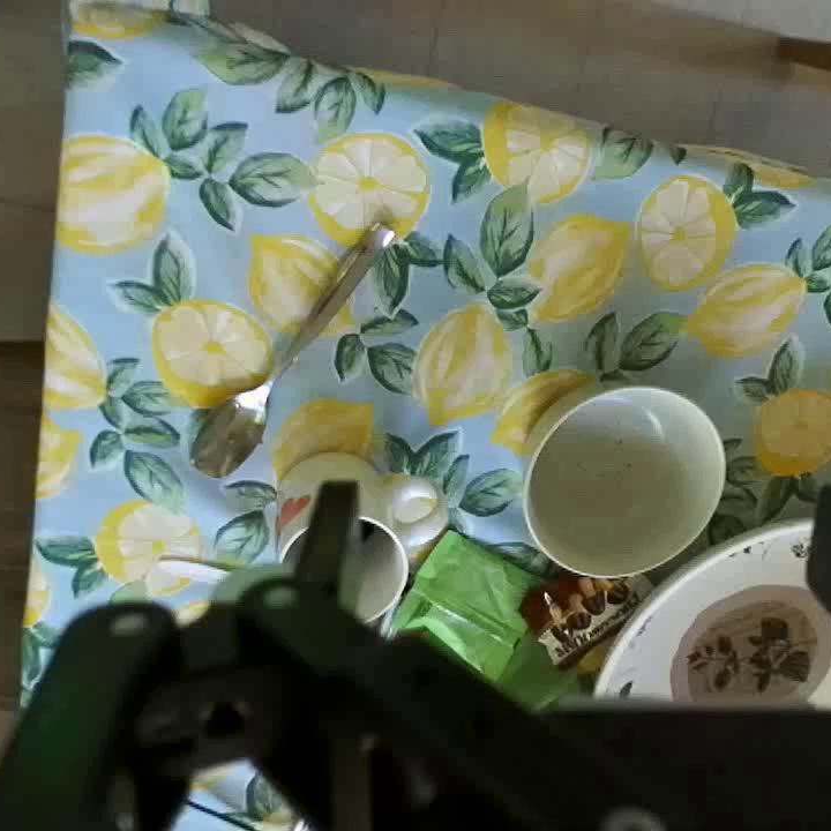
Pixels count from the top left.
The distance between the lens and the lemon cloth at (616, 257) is 58.9 centimetres.
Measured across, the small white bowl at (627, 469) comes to 13.8 centimetres.
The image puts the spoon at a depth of 56.4 centimetres.
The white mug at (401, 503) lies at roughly 58.1 centimetres from the camera.
